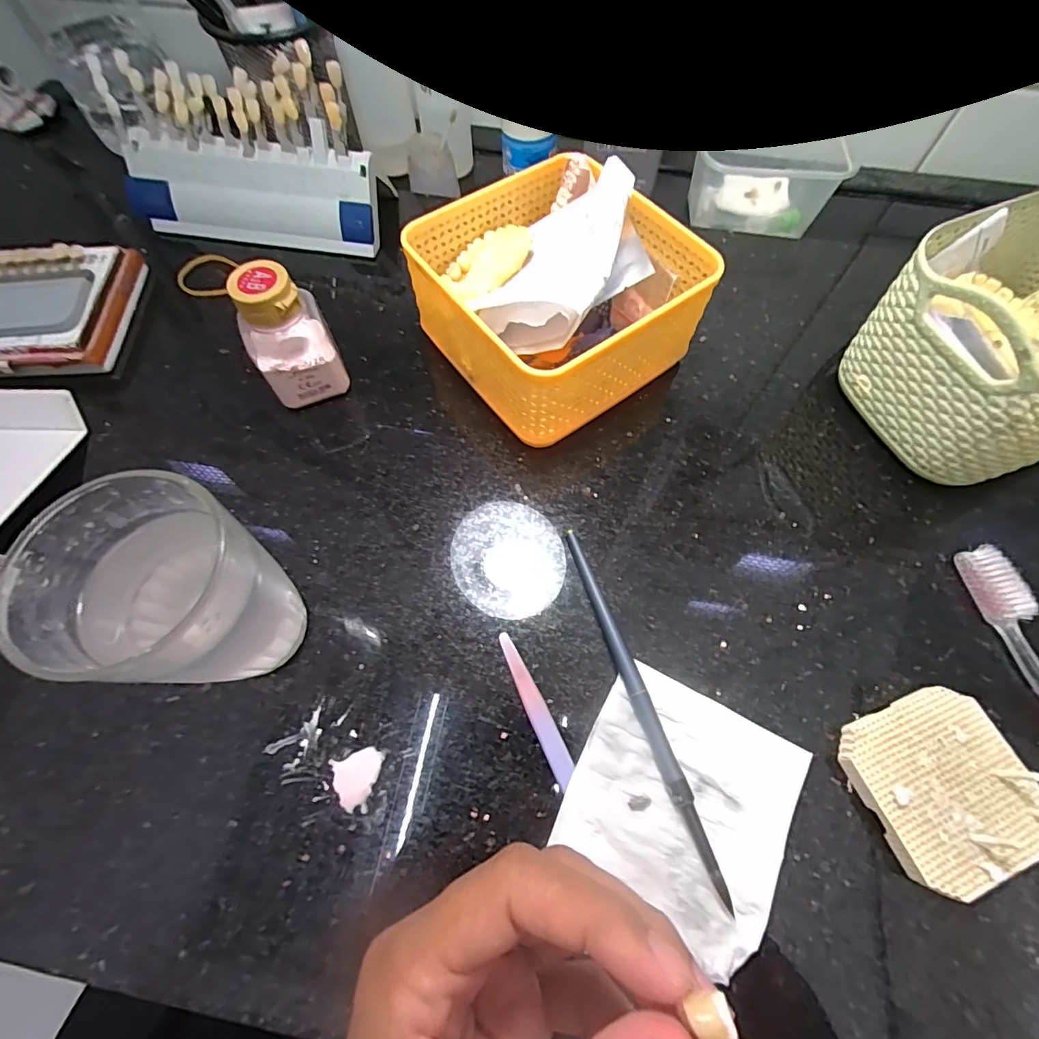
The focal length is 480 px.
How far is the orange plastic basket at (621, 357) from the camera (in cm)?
27.6
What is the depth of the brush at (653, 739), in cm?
21.7
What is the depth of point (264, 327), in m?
0.24
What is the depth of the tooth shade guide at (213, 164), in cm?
32.7
